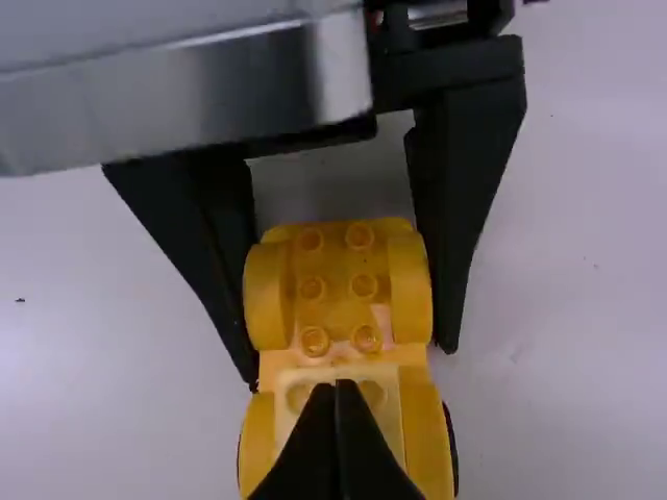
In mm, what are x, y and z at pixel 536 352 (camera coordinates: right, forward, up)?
(66, 133, -32)

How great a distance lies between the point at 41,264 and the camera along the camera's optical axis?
0.164 metres

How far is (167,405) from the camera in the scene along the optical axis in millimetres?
141

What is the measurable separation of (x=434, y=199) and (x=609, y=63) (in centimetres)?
11.8

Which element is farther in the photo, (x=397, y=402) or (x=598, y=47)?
(x=598, y=47)

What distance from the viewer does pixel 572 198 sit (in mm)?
148

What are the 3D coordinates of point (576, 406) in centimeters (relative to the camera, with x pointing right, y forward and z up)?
(7.6, 12.7, -4.8)

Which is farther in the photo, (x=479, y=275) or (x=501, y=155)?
(x=479, y=275)

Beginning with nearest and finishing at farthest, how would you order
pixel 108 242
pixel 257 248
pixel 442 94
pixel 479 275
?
pixel 442 94
pixel 257 248
pixel 479 275
pixel 108 242

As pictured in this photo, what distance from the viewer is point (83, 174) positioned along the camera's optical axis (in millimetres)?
175

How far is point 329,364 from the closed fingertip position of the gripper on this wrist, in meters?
0.014

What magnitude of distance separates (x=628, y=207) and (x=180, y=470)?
0.588ft

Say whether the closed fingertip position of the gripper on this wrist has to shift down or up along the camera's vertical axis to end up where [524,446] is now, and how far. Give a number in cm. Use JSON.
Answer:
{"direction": "down", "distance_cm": 2.4}

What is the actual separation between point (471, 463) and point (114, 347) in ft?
0.425

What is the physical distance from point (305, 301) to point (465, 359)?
5.9cm

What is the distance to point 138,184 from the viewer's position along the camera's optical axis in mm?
97

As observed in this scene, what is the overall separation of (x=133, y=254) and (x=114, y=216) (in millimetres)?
21

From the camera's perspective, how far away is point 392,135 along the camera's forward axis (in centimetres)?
16.4

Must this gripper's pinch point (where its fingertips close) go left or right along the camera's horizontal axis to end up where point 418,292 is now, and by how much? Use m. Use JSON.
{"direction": "right", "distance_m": 0.022}

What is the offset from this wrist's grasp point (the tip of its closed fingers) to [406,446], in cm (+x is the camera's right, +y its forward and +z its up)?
(1.7, 0.3, -1.1)

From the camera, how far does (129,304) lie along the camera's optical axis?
154 millimetres

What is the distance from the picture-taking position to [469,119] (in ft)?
0.305

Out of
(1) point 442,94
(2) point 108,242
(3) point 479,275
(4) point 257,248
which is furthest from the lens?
(2) point 108,242

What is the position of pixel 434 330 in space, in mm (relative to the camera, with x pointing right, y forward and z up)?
(32, 130, -24)

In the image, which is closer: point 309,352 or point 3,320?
point 309,352

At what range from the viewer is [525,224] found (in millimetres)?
147

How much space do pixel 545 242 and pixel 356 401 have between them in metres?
0.101
